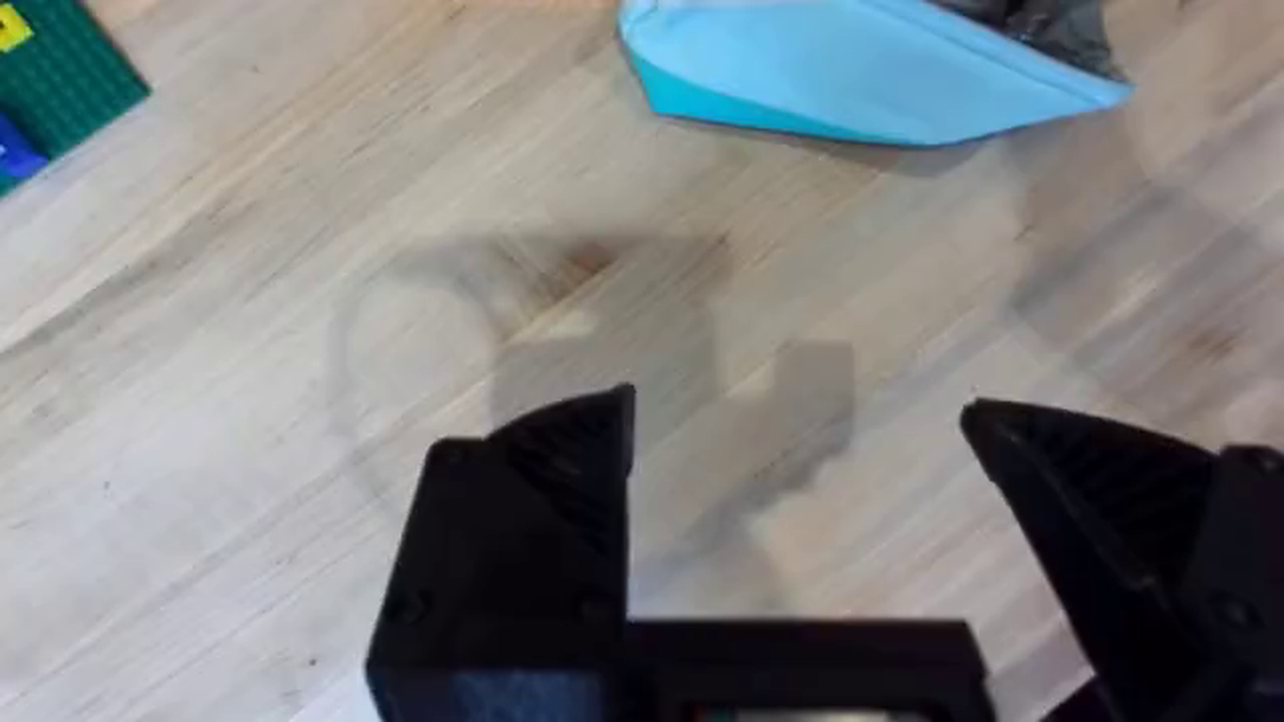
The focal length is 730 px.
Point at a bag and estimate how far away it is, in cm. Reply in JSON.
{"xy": [863, 81], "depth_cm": 34.9}
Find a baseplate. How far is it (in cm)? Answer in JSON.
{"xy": [59, 81], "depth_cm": 34.9}
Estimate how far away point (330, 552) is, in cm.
37.1
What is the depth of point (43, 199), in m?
0.352
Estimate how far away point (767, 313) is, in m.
0.392
